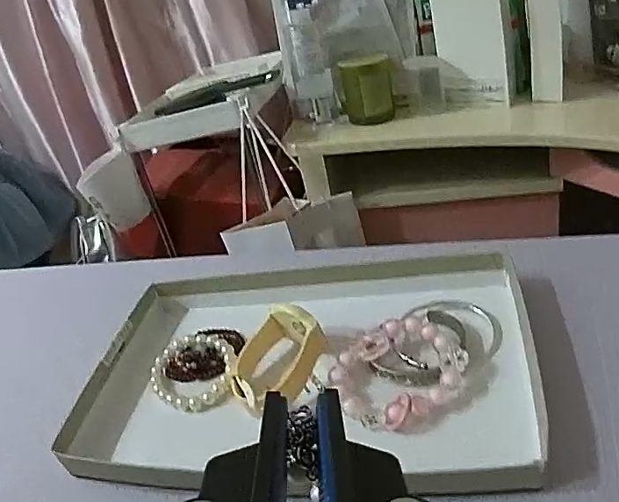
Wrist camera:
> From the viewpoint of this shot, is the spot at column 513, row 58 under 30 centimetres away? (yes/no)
No.
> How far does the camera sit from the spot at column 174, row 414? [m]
About 0.354 metres.
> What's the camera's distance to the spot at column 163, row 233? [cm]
About 86.8 centimetres.
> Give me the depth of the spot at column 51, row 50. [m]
About 1.076 metres.
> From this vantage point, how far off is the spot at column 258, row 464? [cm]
About 9.1 centimetres.
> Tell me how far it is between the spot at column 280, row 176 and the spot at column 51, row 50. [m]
About 0.732 metres.
